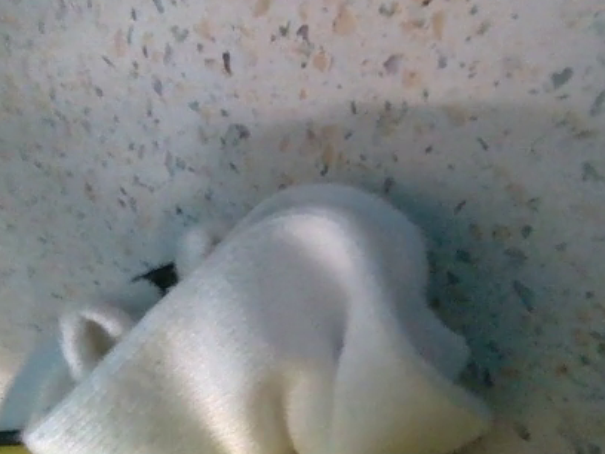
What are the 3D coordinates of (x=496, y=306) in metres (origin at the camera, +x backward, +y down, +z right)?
(-0.079, 0.011, 0.027)

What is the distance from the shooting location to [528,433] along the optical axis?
8.0 centimetres

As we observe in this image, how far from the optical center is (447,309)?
8.4cm

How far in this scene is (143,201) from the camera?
5.08 inches

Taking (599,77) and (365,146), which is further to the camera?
(365,146)

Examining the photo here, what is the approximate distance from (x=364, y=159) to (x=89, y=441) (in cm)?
6.1

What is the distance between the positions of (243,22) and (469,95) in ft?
0.138

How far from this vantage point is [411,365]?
0.072m

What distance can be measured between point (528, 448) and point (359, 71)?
2.36 inches

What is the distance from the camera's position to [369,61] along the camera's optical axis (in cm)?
8.5

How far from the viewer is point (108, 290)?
14.7 cm

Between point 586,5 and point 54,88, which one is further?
point 54,88

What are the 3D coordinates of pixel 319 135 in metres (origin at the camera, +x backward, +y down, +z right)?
(-0.093, -0.014, 0.003)

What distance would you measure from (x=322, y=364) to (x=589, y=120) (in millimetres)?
47

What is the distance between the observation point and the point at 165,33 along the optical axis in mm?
113

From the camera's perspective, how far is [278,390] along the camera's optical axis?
84mm

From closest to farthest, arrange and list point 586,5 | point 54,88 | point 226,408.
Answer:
1. point 586,5
2. point 226,408
3. point 54,88

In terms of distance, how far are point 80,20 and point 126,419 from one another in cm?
8.5

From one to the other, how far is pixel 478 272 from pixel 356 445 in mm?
29

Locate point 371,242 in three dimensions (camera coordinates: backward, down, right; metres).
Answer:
(-0.078, 0.002, 0.009)

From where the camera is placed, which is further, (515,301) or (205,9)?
(205,9)

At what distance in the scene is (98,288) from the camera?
0.492 ft

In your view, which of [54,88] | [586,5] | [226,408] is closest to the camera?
[586,5]
